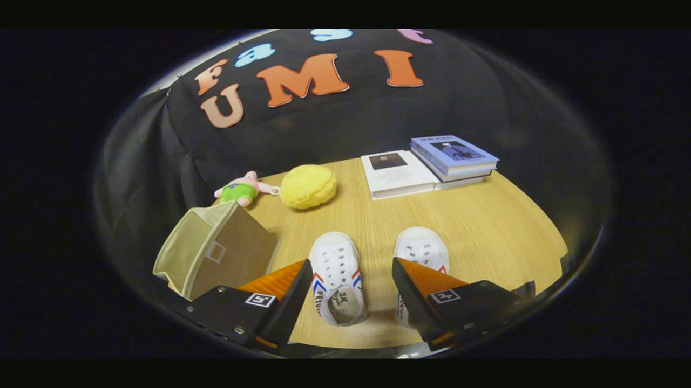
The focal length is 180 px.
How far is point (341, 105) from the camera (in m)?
0.631
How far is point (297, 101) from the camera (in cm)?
60.9
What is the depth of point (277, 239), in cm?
37.4
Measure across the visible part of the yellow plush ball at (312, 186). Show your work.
Real size ≈ 14.1 cm
Endpoints: (280, 186), (336, 186)
Size in the image = 336 - 280 = 56 px
